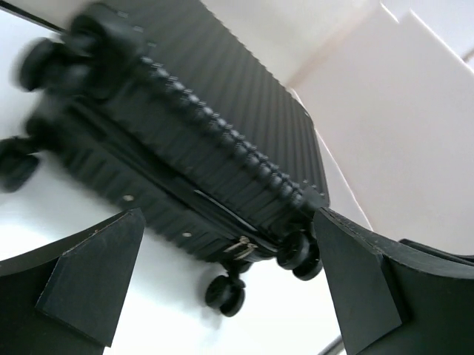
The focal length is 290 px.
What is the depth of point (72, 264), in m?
0.09
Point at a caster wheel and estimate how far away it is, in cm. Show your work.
Pixel: (293, 251)
Endpoints: (281, 265), (305, 237)
Size in pixels = √((305 - 281)² + (265 - 237)²) = 37 px
True size ≈ 4.6 cm
Distance from the camera = focal length × true size / size in pixels = 290 × 4.6 / 37 = 36.1 cm
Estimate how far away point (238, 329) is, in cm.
46.6
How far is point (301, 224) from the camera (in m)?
0.39
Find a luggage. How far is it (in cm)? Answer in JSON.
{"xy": [153, 96], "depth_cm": 30.0}
